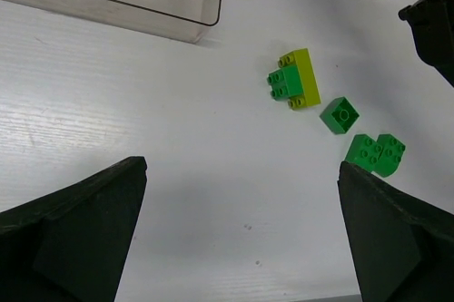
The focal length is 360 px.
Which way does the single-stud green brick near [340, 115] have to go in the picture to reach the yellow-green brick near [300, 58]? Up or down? up
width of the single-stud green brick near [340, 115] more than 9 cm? no
